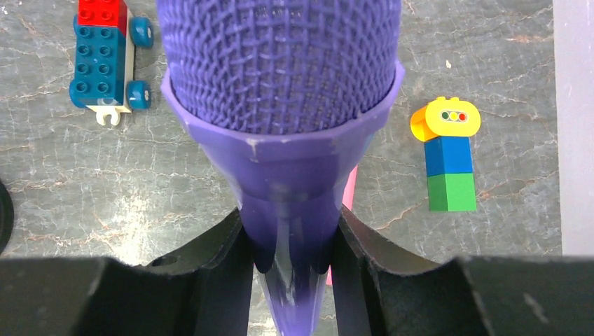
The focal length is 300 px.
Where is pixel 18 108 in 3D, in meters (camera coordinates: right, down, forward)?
(-0.256, -0.056, 0.278)

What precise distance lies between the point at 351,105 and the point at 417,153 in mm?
301

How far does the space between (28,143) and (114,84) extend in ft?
0.358

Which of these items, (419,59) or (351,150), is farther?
(419,59)

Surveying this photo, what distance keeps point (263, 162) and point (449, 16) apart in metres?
0.405

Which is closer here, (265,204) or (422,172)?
(265,204)

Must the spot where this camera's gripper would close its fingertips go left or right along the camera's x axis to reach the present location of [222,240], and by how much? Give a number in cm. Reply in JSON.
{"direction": "left", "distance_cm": 2.0}

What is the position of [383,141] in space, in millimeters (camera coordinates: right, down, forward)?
(96, -31, 330)

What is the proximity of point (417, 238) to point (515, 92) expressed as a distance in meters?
0.224

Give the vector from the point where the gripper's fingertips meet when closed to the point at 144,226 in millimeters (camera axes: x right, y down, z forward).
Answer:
(-139, 37, 132)

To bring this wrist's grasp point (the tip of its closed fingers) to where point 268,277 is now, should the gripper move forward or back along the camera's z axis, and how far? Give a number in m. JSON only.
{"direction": "back", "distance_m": 0.031}

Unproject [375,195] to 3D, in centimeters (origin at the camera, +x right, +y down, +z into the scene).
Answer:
(8.4, 2.8, 32.0)

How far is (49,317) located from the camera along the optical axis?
3.0cm

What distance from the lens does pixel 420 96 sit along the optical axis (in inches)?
13.58

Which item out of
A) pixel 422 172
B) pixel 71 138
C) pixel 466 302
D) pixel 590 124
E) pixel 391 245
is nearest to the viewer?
pixel 466 302

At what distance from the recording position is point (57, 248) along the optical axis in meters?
0.268

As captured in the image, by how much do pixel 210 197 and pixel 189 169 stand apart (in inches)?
1.34

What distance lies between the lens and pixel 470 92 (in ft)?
1.169

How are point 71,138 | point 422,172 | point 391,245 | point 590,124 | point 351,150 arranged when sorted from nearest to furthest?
point 351,150 → point 391,245 → point 71,138 → point 422,172 → point 590,124

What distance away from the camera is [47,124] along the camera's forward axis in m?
0.280

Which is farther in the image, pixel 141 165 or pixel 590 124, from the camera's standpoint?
pixel 590 124

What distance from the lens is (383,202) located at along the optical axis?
32.1 cm

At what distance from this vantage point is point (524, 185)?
35.2cm

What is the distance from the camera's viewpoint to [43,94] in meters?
0.282

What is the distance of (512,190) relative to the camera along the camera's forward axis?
34.9cm

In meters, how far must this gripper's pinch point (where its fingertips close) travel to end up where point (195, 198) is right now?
0.171
